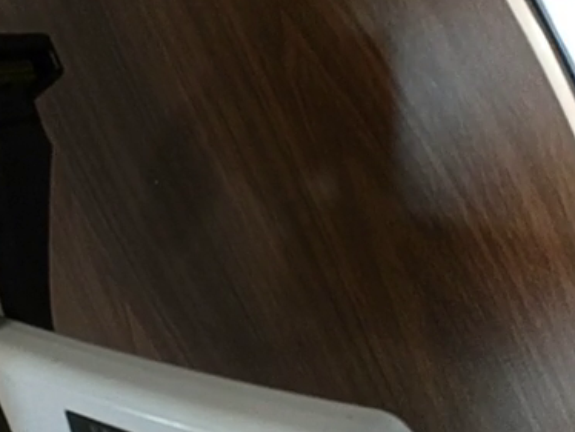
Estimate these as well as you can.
<question>So how far away from us is the point at 217,231 in this picture (millimetres)? Leave out the unit.</question>
<answer>259</answer>
<question>Estimate the camera's range to the point at 9,163. I need it in millimetres. Leave out the unit.</question>
<answer>109</answer>
<question>How far off is the point at 286,117 from whoever took this picture (millimetres)? Leave out the unit.</question>
<answer>223</answer>
<question>How far do you reckon the point at 374,49 is from the point at 386,279 (millimetres)? Leave out the unit.</question>
<answer>95</answer>
<question>Estimate depth: the point at 54,209. I need it in millimetres. Leave out the unit.</question>
<answer>333</answer>
<question>Depth estimate for the point at 374,49, please. I need it in millimetres. Leave out the unit.</question>
<answer>195</answer>
